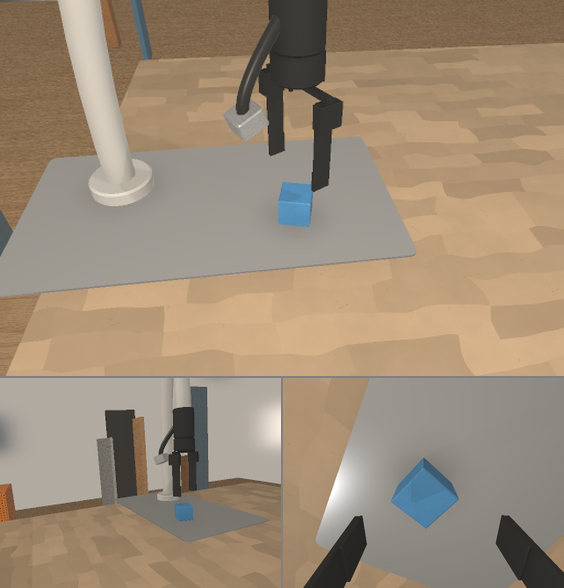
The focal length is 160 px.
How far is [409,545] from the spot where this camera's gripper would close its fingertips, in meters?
0.112

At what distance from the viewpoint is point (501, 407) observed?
0.143 m

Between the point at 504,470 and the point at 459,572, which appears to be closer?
the point at 504,470

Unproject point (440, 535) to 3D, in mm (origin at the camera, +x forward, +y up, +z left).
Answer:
(195, -66, -21)

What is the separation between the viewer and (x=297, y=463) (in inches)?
6.57

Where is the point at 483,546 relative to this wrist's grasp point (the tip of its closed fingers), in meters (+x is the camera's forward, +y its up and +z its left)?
(0.098, -0.050, -0.072)

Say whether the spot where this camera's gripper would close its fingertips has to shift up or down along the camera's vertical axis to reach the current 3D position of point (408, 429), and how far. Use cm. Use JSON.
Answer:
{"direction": "up", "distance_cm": 8.3}

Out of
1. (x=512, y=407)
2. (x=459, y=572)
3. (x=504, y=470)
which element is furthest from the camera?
(x=459, y=572)

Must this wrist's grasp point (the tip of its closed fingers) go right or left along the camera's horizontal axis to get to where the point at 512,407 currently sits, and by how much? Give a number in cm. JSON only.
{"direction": "right", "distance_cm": 7.6}

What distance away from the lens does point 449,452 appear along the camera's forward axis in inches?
6.23

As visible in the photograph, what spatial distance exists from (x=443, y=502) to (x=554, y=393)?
0.459 ft

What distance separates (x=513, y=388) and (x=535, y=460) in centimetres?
7.4

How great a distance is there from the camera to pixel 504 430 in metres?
0.150

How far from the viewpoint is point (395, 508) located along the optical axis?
0.597 feet

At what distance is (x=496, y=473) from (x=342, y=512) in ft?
0.593

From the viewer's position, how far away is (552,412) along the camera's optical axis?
14.4cm

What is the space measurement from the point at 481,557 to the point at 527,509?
8.4cm

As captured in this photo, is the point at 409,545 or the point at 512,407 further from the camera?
the point at 409,545

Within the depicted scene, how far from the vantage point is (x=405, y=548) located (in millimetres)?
203

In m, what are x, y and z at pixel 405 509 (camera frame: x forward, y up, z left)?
(0.135, -0.023, 0.015)

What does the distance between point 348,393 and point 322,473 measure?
0.087m

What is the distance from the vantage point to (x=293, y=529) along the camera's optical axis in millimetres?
198

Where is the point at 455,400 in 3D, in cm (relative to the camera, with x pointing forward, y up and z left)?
(14.2, 7.5, -2.9)

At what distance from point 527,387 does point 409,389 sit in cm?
10.5

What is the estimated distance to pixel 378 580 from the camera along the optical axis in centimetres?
22.8

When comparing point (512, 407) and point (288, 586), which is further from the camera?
point (288, 586)

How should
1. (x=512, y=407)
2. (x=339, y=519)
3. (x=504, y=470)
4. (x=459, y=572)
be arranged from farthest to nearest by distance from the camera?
(x=459, y=572) → (x=339, y=519) → (x=504, y=470) → (x=512, y=407)
